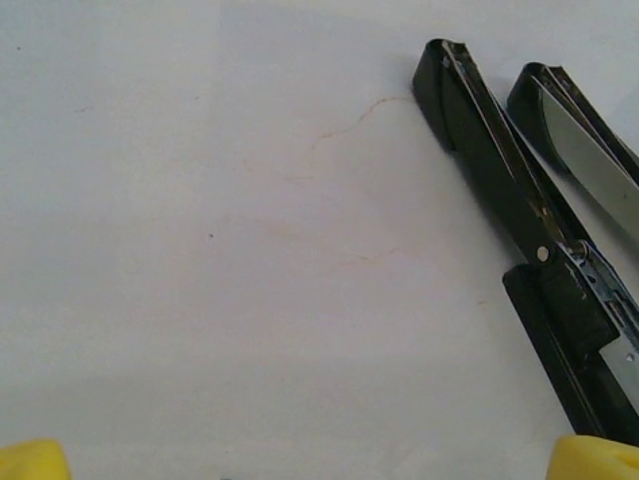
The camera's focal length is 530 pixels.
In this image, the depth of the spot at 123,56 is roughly 263 mm.
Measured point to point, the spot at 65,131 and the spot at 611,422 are 242 mm apart.
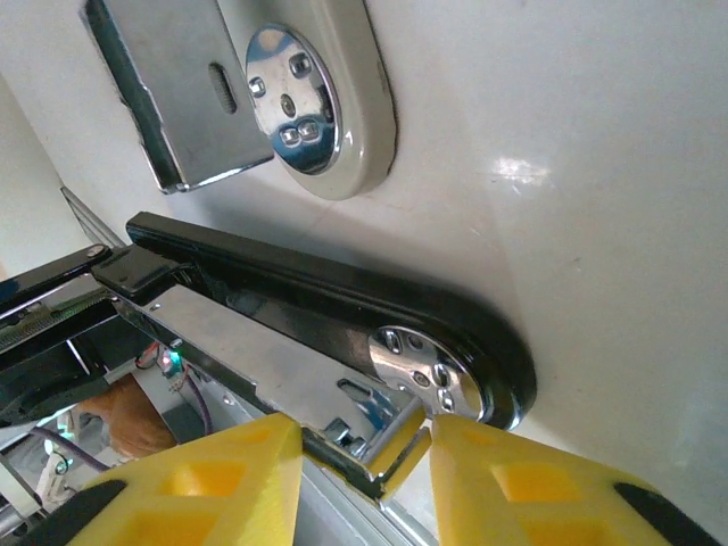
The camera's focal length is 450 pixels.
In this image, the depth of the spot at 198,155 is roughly 70 mm.
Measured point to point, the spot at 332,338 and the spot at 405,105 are 61 mm apart.
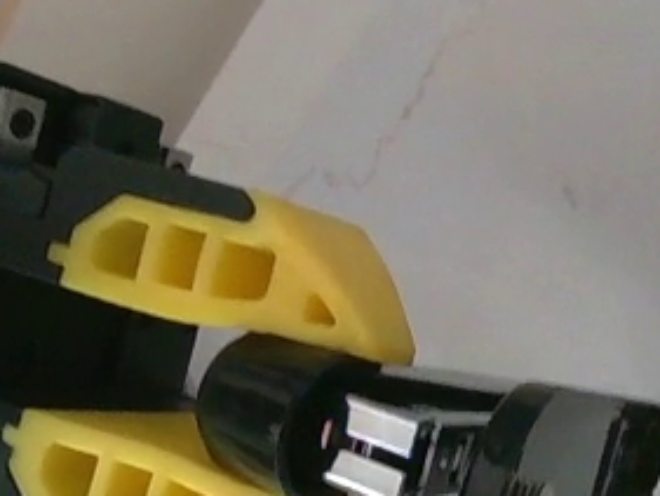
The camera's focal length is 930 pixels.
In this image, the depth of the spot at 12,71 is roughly 191 mm.
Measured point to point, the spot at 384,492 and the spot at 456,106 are 309 mm apart.
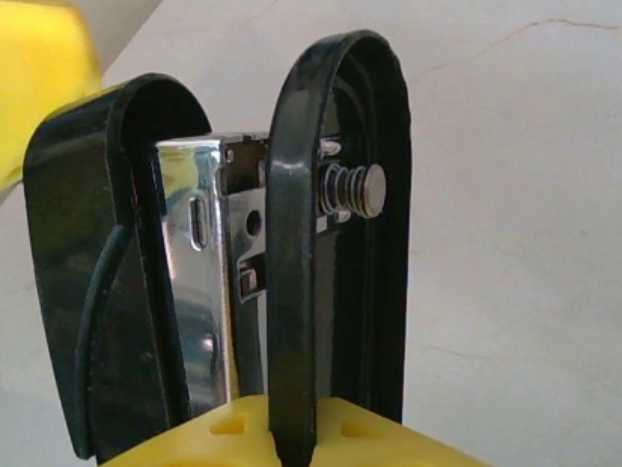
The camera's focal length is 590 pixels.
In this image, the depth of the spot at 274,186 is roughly 69 mm.
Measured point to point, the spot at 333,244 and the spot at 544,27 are 233 mm apart.
